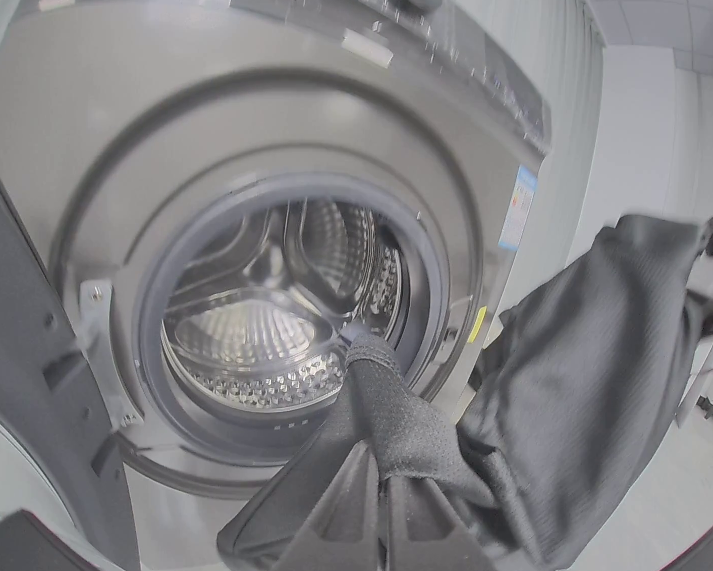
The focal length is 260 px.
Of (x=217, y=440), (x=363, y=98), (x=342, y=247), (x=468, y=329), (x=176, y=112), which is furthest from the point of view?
(x=342, y=247)

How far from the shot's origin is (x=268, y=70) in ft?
0.468

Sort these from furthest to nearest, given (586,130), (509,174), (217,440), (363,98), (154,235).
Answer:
(586,130), (509,174), (217,440), (363,98), (154,235)

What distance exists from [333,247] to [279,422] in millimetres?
348

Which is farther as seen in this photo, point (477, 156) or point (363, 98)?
point (477, 156)

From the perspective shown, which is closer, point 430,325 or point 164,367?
point 164,367

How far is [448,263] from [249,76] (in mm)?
270

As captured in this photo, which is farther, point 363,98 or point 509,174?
point 509,174

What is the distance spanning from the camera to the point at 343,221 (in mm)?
532

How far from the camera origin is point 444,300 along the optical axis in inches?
12.59

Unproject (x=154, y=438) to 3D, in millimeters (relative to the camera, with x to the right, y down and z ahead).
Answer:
(-199, 143, 193)

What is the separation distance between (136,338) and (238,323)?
1.116 feet

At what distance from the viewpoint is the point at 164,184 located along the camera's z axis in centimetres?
14.7

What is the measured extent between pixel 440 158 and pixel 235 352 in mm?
477

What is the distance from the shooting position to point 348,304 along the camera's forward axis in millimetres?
621

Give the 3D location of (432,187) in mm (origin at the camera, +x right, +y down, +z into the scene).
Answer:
(75, -99, 249)

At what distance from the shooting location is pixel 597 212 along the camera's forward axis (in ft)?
5.423

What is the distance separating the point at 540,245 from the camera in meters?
1.500

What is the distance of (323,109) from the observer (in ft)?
0.578

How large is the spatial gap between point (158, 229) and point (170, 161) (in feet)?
0.149

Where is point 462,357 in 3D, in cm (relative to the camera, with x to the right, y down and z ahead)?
(16.7, 11.2, 38.3)

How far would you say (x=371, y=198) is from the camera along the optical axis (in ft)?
0.714

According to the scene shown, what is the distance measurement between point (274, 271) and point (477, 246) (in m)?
0.362
